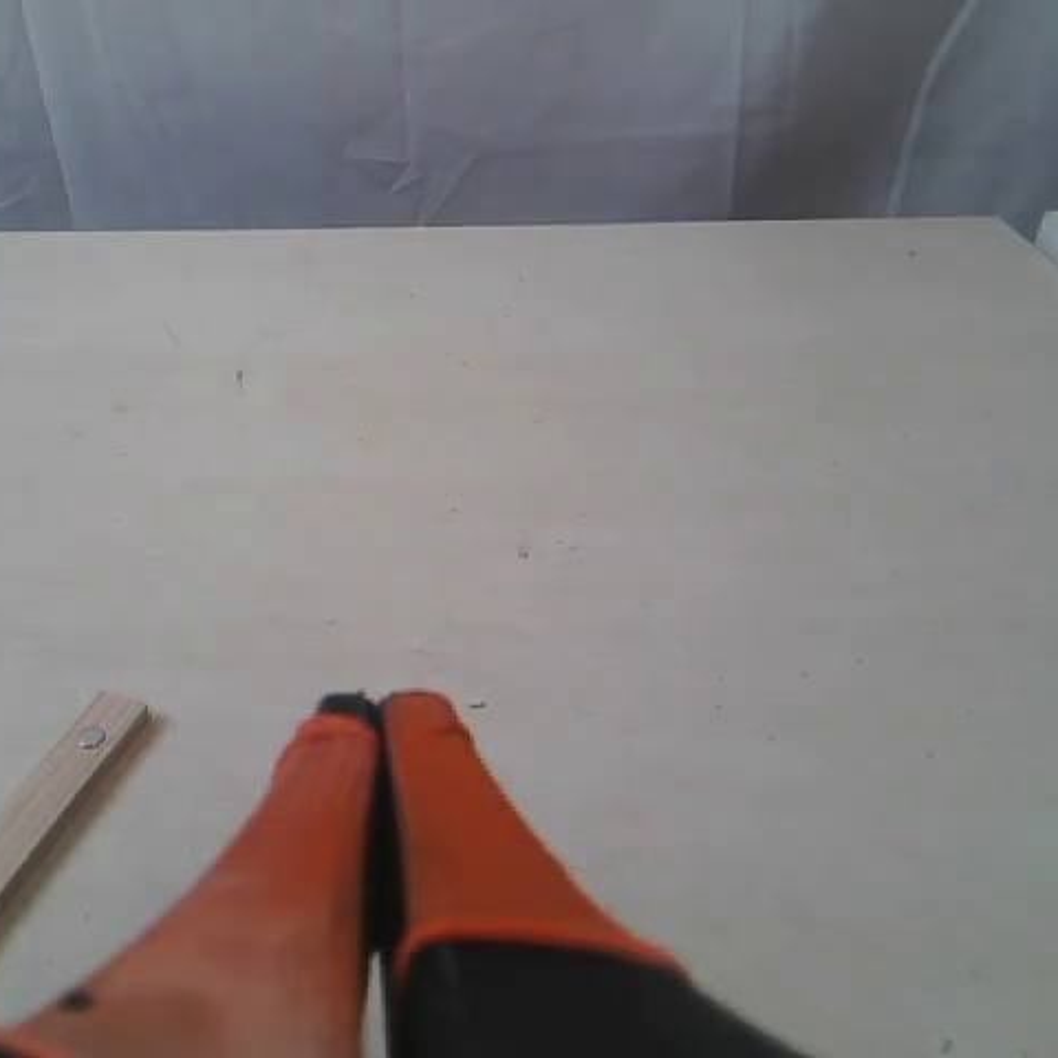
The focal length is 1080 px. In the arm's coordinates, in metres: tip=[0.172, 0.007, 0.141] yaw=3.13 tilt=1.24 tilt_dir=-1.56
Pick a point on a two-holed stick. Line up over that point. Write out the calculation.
Two-holed stick: at (1, 862)
Going straight down, the gripper lands: below the image
Error right in the image ≈ -0.113 m
Error up in the image ≈ 0.096 m
Image right, in the arm's axes = (cos(yaw), sin(yaw)) = (cos(3.13), sin(3.13)) = (-1.000, 0.012)
Image up, in the arm's axes = (-sin(yaw), cos(yaw)) = (-0.012, -1.000)
Move = error right × image right + error up × image up = -0.113 × (-1.000, 0.012) + 0.096 × (-0.012, -1.000) = (0.112, -0.097) m
New position = tip + move = (0.172, 0.007) + (0.112, -0.097) = (0.284, -0.090) m
Length of the move = √(0.112² + (-0.097)²) = 0.148 m
Lined up already (within 0.02 m)? 0.148 ≥ 0.02, so no
